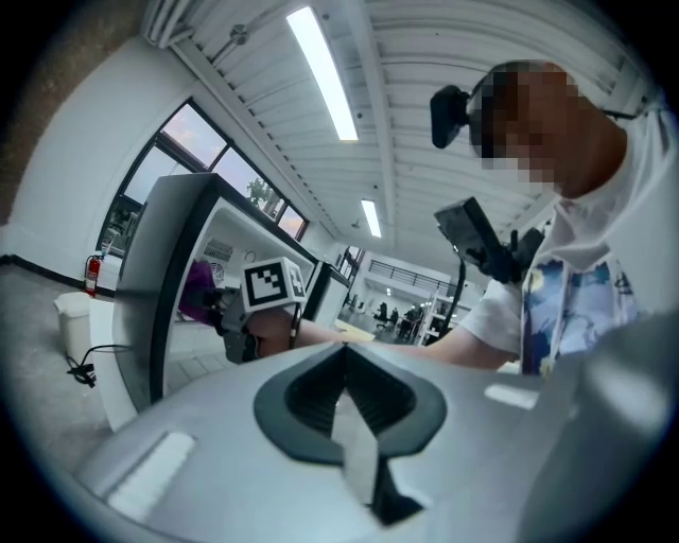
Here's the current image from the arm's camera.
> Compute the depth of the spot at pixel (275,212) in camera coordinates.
3.04 m
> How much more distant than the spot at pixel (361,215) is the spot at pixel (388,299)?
1.30 m
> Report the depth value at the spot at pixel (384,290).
4.58 m
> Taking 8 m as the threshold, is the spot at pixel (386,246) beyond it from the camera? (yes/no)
No
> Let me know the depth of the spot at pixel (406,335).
4.03 m
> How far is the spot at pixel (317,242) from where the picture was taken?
4.03 m
